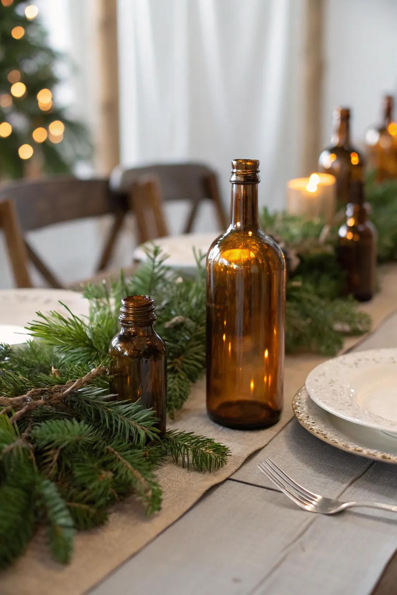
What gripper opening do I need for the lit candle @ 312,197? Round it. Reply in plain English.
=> The lit candle @ 312,197: about 8 centimeters.
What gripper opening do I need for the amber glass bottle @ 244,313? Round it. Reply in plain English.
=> The amber glass bottle @ 244,313: about 9 centimeters.
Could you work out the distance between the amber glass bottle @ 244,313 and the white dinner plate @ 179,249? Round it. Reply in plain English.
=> That's roughly 55 centimeters.
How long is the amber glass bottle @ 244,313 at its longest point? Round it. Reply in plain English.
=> Looks like 31 centimeters.
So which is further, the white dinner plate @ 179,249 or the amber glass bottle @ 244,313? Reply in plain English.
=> The farther one is the white dinner plate.
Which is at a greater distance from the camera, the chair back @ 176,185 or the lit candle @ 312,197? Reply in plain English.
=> I think the chair back.
